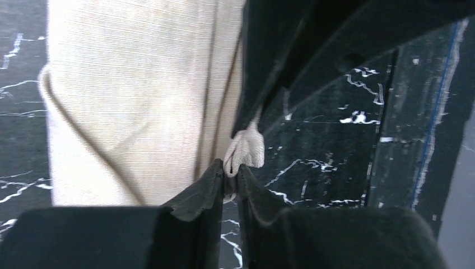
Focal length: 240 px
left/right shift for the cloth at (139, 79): left by 2.1in
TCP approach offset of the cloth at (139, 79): 1.4in
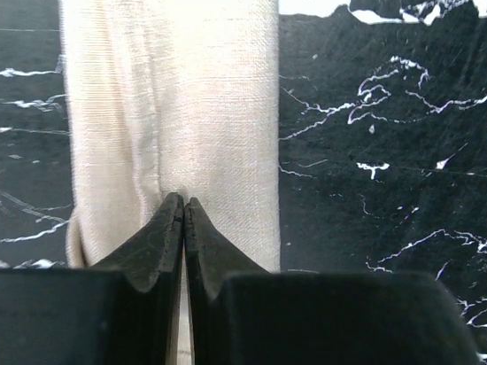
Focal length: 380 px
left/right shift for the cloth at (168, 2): left by 0.2in
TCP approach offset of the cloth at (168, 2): 2.0in
